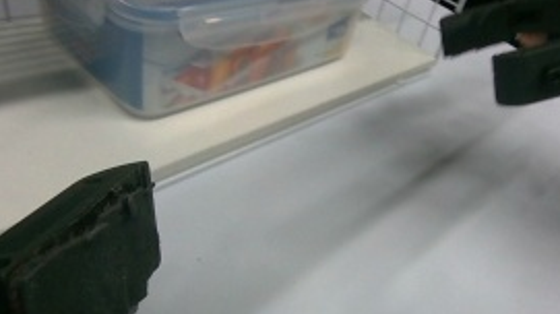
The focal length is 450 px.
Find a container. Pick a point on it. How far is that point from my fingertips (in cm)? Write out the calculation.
Where the fingertips would meet: at (373, 195), depth ≈ 11.4 cm
Container: at (195, 11), depth ≈ 21.4 cm
Ahead = object depth - fingertip depth = 21.4 - 11.4 = 10.0 cm
Right of the fingertips ≈ -7.6 cm
Down from the fingertips ≈ -8.1 cm
Straight-line distance = √(ahead² + right² + down²) = √(10.0² + (-7.6)² + (-8.1)²) = 14.9 cm
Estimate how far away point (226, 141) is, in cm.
25.1
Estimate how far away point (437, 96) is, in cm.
38.5
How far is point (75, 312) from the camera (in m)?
0.061
